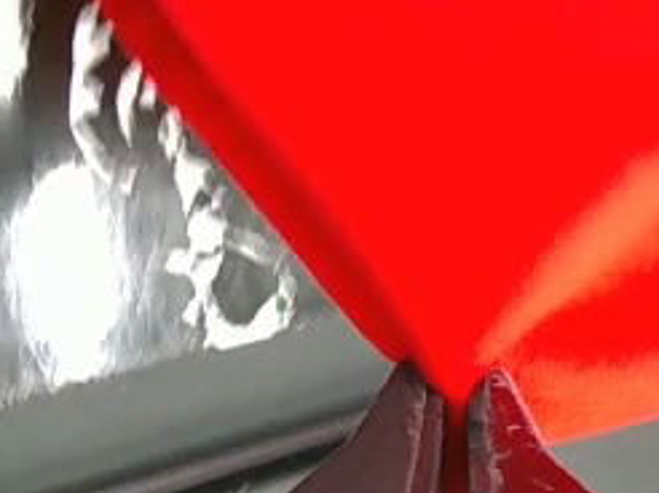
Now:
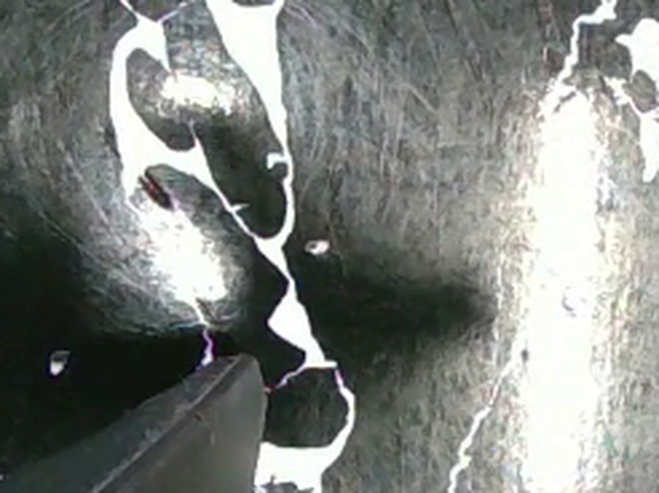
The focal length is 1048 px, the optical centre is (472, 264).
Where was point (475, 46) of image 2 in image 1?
out of view
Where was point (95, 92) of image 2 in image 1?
out of view
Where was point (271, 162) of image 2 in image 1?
out of view
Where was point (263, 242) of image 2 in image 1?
out of view
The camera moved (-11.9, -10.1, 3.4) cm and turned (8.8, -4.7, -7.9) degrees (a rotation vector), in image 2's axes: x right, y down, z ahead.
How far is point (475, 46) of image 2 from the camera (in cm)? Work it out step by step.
Match in image 1: out of view, so can't triangulate
Depth by eye ≈ 15.9 cm
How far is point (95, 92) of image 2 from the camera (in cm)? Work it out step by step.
Match in image 1: out of view, so can't triangulate
Depth by eye ≈ 13.7 cm
